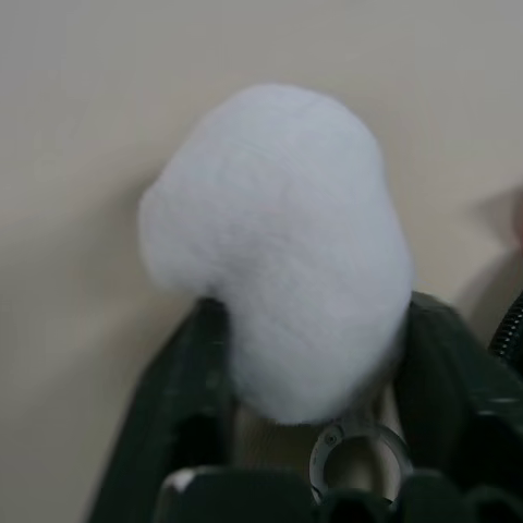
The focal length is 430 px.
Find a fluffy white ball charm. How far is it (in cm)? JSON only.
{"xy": [278, 245], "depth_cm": 7.3}
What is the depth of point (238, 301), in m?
0.07
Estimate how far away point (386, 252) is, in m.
0.07
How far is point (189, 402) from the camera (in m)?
0.06
